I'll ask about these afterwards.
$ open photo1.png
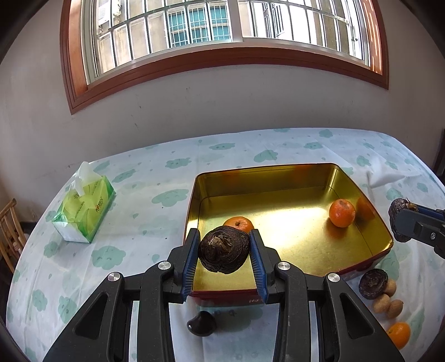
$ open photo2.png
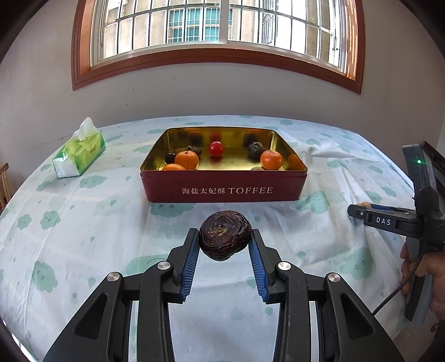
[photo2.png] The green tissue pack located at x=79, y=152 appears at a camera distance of 10.6 inches.
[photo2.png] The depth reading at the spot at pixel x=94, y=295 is 1.9 inches.
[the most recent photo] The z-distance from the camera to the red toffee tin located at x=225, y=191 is 8.8 inches.
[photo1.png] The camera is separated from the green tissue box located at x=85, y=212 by 8.6 inches.
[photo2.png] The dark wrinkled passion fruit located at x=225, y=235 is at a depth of 4.2 inches.
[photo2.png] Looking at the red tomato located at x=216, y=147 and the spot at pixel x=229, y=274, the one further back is the red tomato located at x=216, y=147.
